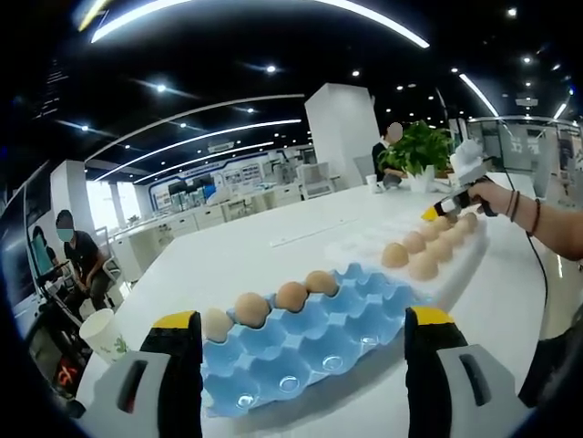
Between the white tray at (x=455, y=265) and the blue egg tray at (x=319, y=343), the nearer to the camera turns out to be the blue egg tray.
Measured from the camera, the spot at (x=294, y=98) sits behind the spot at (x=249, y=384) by 3940 mm.
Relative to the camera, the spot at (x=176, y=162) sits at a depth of 5178 mm.
